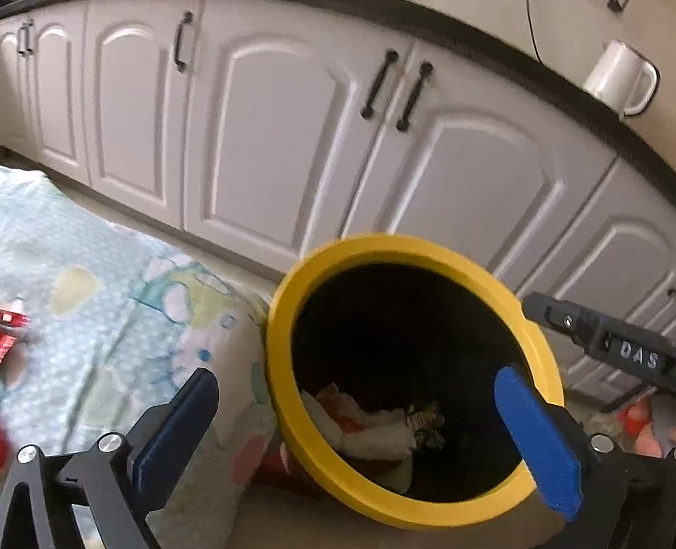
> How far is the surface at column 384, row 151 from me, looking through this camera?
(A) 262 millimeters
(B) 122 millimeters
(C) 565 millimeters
C
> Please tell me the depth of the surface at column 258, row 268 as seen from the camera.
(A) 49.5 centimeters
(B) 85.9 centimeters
B
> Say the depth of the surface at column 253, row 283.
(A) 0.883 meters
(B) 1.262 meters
A
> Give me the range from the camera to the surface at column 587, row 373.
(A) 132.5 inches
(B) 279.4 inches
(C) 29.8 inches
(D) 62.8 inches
C
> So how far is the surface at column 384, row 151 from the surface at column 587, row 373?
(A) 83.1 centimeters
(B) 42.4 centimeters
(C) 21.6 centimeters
A
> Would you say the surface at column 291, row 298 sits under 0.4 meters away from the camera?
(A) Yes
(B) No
A
